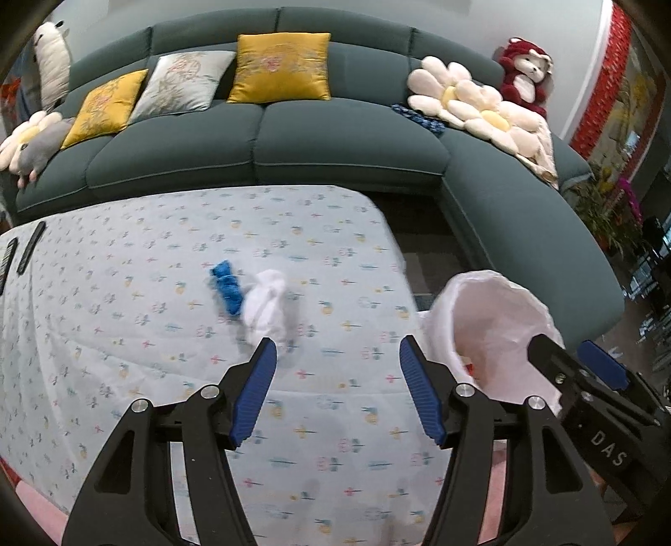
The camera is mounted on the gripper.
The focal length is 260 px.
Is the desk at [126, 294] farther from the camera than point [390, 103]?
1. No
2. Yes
1

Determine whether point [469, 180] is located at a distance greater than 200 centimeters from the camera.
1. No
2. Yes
1

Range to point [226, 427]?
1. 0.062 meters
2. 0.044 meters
1

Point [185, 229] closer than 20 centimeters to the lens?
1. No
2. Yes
1

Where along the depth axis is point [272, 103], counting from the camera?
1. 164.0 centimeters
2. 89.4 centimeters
2

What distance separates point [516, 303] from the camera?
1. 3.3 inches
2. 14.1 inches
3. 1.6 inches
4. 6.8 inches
2

